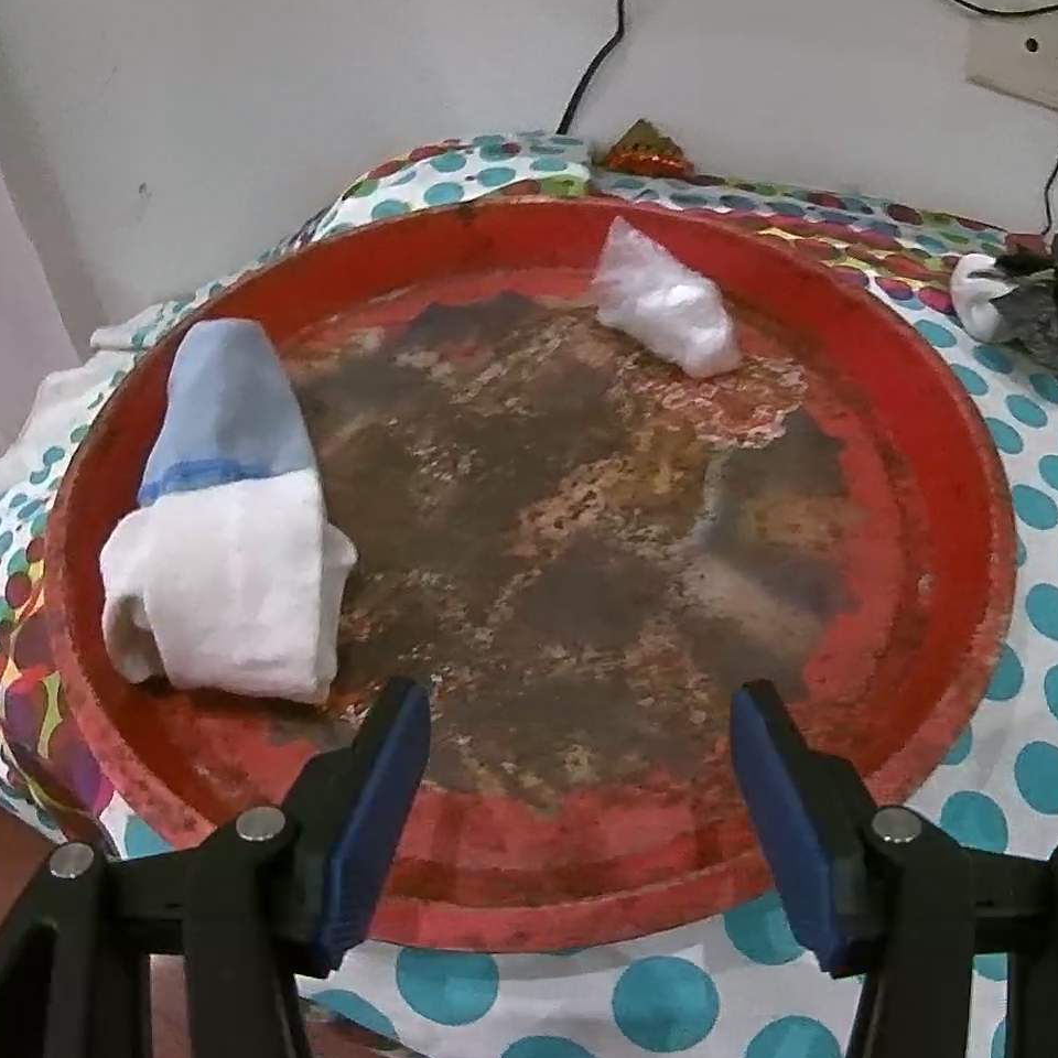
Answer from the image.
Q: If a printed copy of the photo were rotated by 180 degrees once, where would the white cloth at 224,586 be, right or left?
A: right
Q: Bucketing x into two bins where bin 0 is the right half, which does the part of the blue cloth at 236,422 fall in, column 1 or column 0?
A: column 1
